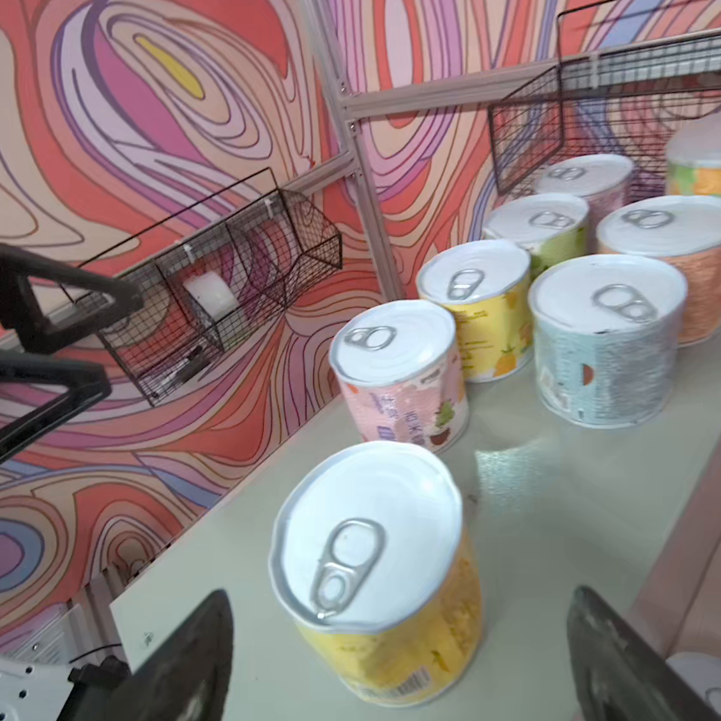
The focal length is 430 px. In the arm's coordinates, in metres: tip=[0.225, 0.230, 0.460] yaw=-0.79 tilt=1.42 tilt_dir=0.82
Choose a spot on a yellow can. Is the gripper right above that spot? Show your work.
Yellow can: pixel (382, 583)
Where the gripper would land: below the picture
Error right in the picture ≈ -0.011 m
Error up in the picture ≈ 0.030 m
Picture right, in the arm's axes = (cos(yaw), sin(yaw)) = (cos(-0.79), sin(-0.79)) = (0.704, -0.710)
Picture up, in the arm's axes = (-sin(yaw), cos(yaw)) = (0.710, 0.704)
Move = error right × picture right + error up × picture up = -0.011 × (0.704, -0.710) + 0.030 × (0.710, 0.704) = (0.014, 0.029) m
Target = tip + move = (0.225, 0.230) + (0.014, 0.029) = (0.239, 0.259) m
Length of the move = √(0.014² + 0.029²) = 0.032 m
Lined up (within 0.02 m)? 0.032 ≥ 0.02, so no
